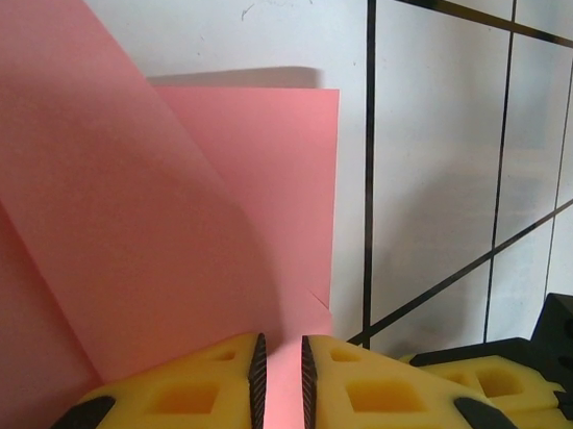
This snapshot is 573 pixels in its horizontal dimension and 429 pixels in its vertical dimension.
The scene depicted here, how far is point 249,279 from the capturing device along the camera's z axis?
90 mm

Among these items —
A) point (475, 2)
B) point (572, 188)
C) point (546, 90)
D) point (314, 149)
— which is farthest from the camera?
point (572, 188)

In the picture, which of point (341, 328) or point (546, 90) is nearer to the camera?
point (341, 328)

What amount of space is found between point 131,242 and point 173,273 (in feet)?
0.04

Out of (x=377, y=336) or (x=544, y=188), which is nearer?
(x=377, y=336)

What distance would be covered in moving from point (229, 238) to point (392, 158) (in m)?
0.06

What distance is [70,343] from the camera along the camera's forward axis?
6.7cm

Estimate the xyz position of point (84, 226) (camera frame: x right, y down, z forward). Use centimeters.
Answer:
(-3.2, 0.2, 6.4)

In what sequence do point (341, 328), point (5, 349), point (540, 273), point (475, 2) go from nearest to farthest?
point (5, 349) → point (341, 328) → point (475, 2) → point (540, 273)

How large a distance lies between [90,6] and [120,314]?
50mm

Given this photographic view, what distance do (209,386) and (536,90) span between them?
21.1 cm

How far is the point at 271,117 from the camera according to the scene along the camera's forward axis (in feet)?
0.28

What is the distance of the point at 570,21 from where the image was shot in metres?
0.22

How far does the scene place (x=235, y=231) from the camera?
8.5cm

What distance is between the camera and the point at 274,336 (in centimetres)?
9.8

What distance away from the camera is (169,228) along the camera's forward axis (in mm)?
74

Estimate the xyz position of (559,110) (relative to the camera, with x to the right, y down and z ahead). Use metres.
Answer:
(0.157, -0.060, 0.236)

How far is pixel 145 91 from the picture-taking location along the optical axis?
2.62 inches

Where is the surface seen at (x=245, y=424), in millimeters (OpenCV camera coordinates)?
(-7, 34, 67)

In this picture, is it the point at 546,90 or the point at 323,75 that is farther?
the point at 546,90

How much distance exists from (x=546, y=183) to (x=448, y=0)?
154mm

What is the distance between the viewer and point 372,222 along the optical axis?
122 mm

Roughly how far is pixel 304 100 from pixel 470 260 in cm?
12.3
